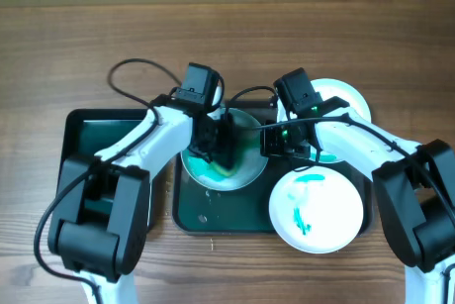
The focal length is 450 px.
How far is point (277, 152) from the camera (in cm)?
84.7
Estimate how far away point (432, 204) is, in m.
0.526
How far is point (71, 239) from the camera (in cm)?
49.6
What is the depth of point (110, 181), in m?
0.520
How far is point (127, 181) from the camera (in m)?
0.485
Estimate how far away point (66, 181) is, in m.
0.493
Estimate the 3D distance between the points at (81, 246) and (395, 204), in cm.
34.8
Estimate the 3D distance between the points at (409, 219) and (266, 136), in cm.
39.2
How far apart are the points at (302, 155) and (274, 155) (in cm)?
5.5
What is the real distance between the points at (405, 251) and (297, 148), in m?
0.343
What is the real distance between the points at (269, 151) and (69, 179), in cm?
42.1
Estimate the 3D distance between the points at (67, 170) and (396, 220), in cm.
36.7
